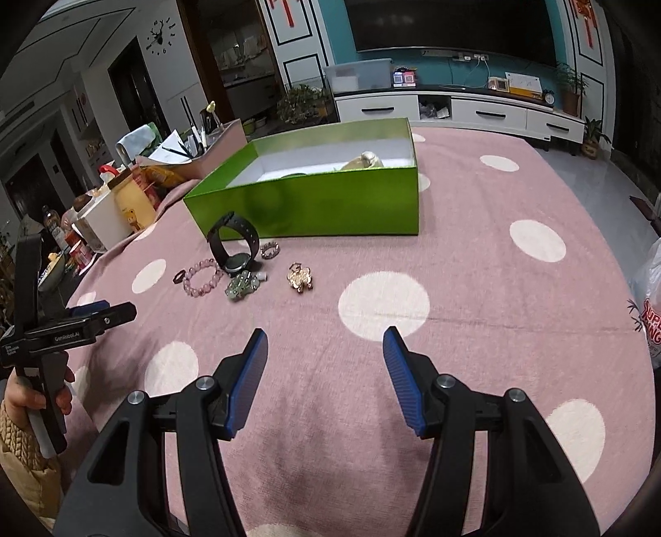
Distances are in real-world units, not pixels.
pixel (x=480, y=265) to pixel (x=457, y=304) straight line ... 0.051 m
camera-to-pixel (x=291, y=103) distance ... 1.730 m
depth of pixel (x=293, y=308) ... 0.214 m
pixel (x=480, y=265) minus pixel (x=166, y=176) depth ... -0.298 m
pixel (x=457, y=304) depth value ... 0.179 m
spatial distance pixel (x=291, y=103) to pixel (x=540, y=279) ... 2.111 m
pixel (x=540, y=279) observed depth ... 0.168 m
